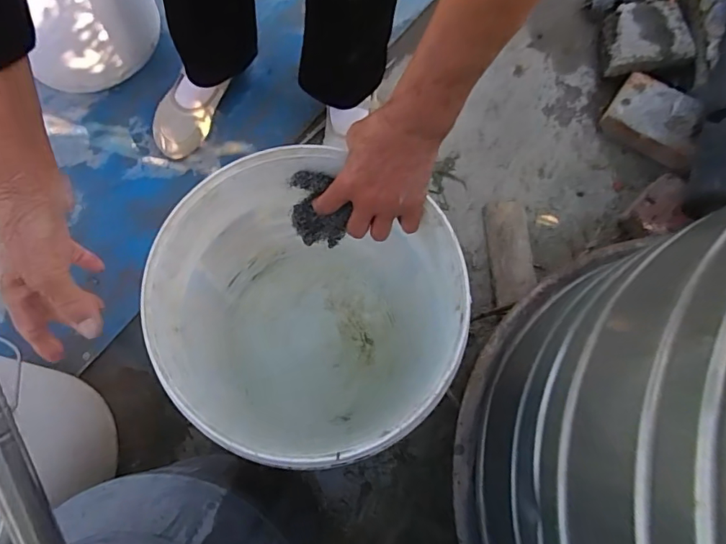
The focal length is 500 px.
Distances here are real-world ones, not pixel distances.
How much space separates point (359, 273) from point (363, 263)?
0.022m

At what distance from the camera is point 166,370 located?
428mm

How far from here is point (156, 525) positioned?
0.361m

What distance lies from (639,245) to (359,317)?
393 mm

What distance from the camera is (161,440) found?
0.742m

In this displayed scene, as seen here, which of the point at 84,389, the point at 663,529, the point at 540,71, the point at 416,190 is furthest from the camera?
the point at 540,71

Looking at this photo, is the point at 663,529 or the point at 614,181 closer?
the point at 663,529

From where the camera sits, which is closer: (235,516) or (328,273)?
(235,516)

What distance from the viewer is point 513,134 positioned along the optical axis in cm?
92.0

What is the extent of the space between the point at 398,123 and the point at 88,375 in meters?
0.648

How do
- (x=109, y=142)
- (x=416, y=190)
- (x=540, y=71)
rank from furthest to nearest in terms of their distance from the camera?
(x=540, y=71)
(x=109, y=142)
(x=416, y=190)

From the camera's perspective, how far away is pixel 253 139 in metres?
0.873

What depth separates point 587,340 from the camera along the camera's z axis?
417mm

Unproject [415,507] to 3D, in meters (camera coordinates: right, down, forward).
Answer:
(0.076, 0.358, 0.756)

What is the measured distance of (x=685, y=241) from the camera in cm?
37.5

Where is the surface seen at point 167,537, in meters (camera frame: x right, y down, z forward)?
(-0.147, 0.198, 0.354)

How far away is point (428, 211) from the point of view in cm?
48.8

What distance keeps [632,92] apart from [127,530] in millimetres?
966

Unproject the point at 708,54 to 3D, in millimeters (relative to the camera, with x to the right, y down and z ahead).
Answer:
(562, -357, 897)

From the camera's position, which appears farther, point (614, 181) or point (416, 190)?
point (614, 181)

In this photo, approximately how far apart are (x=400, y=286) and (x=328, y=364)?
6.92 inches

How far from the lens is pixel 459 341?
1.480ft

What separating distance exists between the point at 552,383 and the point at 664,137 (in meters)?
0.636
